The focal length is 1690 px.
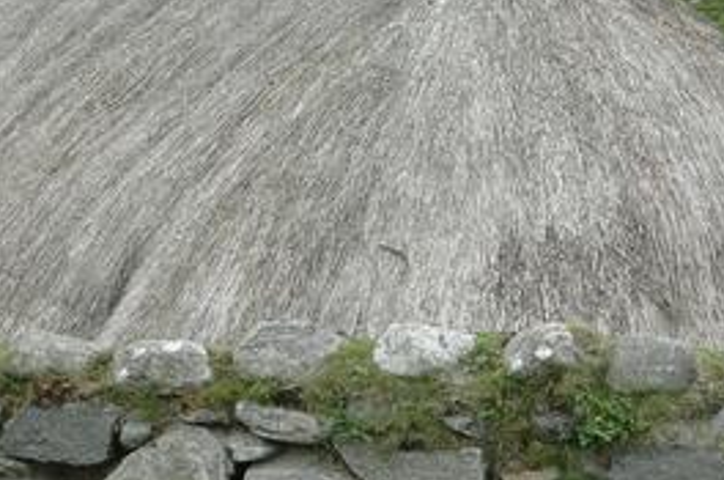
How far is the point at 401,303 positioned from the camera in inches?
331

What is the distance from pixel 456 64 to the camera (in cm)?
937

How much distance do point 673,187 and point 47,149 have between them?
404 cm

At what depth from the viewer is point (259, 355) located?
25.4 ft

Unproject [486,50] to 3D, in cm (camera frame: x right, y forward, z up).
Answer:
(69, 946, 106)

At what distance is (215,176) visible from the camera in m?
9.39

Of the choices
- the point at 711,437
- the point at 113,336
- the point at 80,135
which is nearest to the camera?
the point at 711,437

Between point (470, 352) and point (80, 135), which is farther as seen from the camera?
point (80, 135)

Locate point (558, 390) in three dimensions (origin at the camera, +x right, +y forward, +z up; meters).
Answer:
(0.86, 7.46, -0.66)

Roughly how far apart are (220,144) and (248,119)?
9.0 inches

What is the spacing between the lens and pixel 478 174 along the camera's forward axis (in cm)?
878

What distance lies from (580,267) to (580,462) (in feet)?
4.45

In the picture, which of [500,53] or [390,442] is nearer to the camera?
[390,442]

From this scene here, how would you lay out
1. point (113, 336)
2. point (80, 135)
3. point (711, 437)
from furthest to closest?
1. point (80, 135)
2. point (113, 336)
3. point (711, 437)

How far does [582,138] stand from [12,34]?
539 centimetres

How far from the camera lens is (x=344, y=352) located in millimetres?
7679

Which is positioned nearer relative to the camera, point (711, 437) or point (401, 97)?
point (711, 437)

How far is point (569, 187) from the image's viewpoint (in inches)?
345

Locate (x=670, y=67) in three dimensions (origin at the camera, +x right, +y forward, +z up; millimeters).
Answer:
(1757, 9746, 988)

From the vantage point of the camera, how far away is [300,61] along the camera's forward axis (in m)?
9.99

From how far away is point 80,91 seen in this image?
11142mm

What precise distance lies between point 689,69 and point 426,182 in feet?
6.71

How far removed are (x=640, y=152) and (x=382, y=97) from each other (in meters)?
1.42
